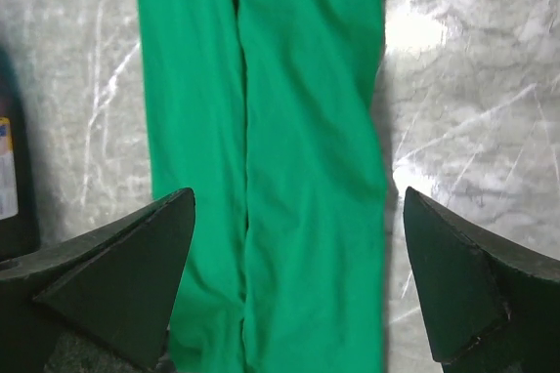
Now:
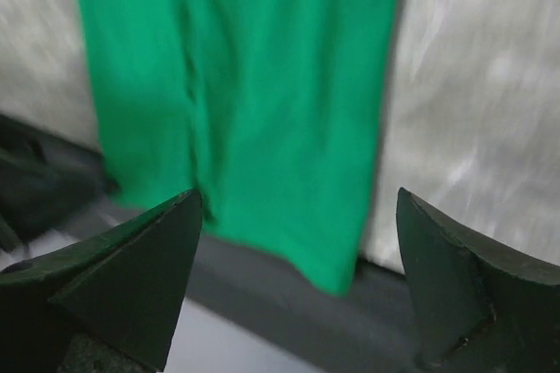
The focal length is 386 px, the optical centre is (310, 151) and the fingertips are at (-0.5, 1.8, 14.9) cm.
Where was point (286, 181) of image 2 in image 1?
[317, 367]
